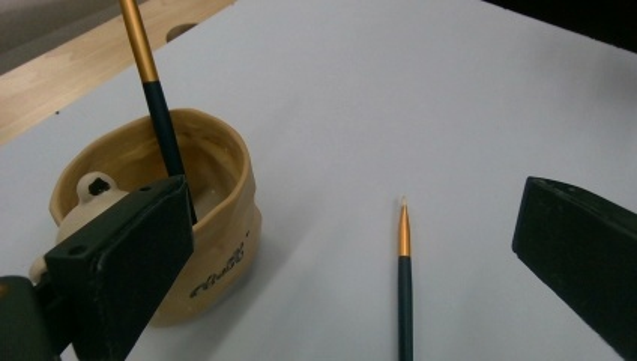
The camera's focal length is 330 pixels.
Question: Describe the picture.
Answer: A gripper's dark fingers frame a pale tabletop where a thin brush lies beside a tan pot holding another brush.

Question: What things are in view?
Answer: A tan pot with a brush in it, another brush on a pale surface, and dark gripper fingers are in view.

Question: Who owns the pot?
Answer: The photo can't tell me that.

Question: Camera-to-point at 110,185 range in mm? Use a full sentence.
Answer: From where the picture was taken, the point at 110,185 is about 98 mm away.

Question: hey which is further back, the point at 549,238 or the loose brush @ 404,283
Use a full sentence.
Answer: Seen from the camera, of the point at 549,238 and the loose brush @ 404,283 the further one is the loose brush @ 404,283.

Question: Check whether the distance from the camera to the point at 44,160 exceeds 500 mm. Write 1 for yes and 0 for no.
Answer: 0

